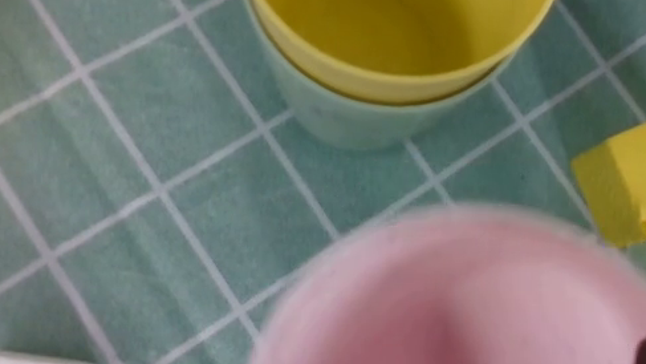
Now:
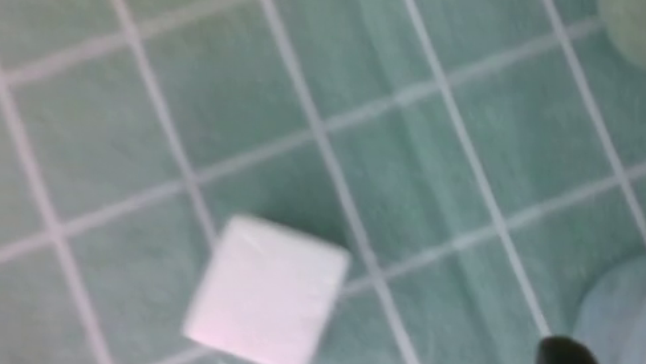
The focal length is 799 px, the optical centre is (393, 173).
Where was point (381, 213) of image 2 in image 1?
[122, 322]
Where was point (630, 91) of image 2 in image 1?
[331, 165]
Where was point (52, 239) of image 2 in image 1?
out of view
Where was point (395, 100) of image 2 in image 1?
[119, 215]
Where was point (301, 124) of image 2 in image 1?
[32, 254]
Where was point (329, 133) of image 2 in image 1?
[60, 258]
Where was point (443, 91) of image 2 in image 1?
[163, 197]
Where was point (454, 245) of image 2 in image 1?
[199, 338]
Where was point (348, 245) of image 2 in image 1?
[95, 359]
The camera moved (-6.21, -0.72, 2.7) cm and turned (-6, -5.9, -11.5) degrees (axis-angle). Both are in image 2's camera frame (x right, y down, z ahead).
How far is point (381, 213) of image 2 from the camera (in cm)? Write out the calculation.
Match in image 1: (122, 322)
Lens distortion: small
Without the rotation = (122, 322) rotated by (6, 5.9, 11.5) degrees = (198, 188)
Shift in x = 198 - 381 = -183 px
Pixels from centre = 198 - 393 = -195 px
Depth = (focal length * move right - pixels from centre * move ahead) / shift = (799 * (-6.21) - (-195) * 2.7) / (-183) = (-4961.79 - (-526.5)) / (-183) = -4435.29 / (-183) = 24.2 cm
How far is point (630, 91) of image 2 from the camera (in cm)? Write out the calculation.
Match in image 1: (331, 165)
Lens distortion: small
Without the rotation = (331, 165) rotated by (6, 5.9, 11.5) degrees = (424, 78)
Shift in x = 424 - 630 = -206 px
Pixels from centre = 424 - 393 = 31 px
Depth = (focal length * move right - pixels from centre * move ahead) / shift = (799 * (-6.21) - 31 * 2.7) / (-206) = (-4961.79 - 83.7) / (-206) = -5045.49 / (-206) = 24.5 cm
